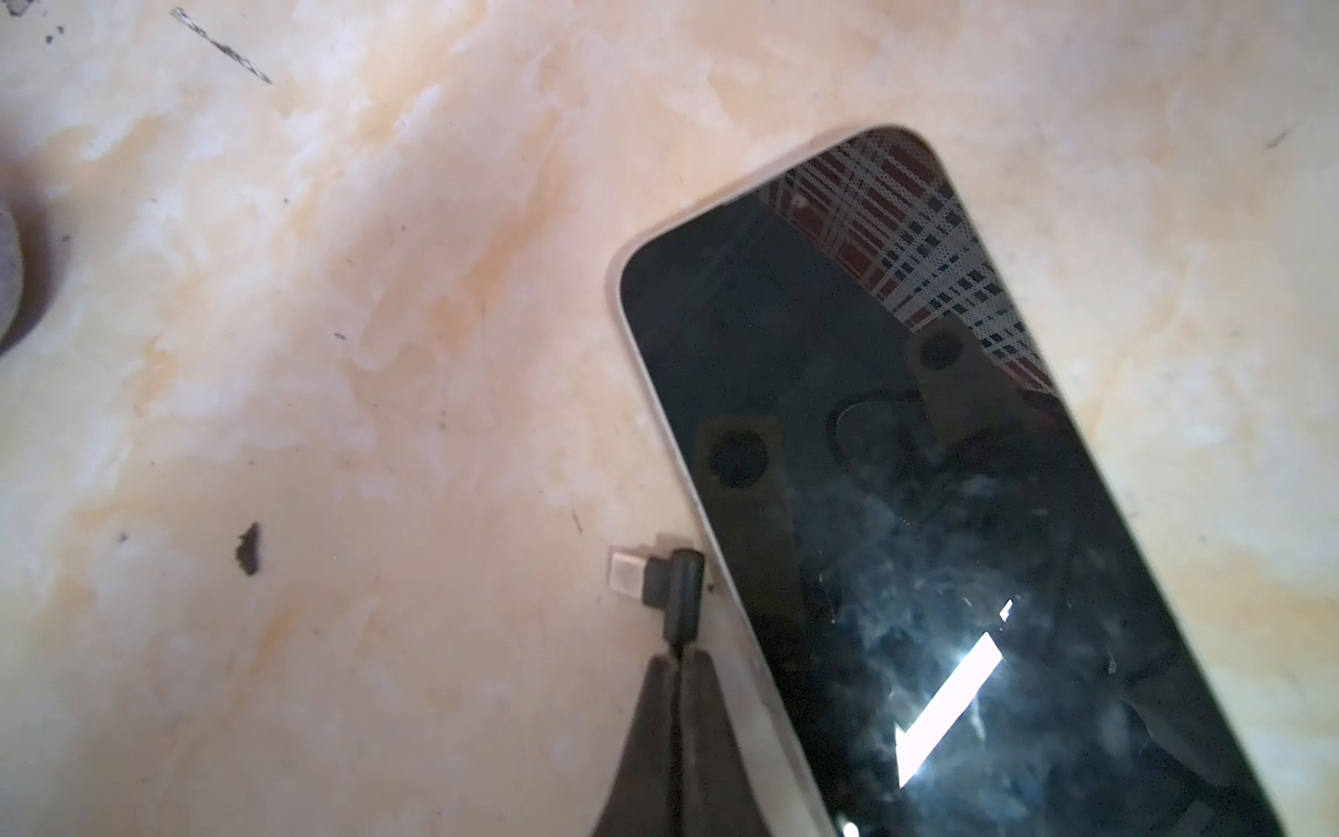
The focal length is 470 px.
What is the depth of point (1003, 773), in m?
0.086
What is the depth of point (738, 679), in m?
0.097
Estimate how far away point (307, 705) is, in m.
0.108
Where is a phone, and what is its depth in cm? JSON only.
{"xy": [997, 695], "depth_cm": 8.7}
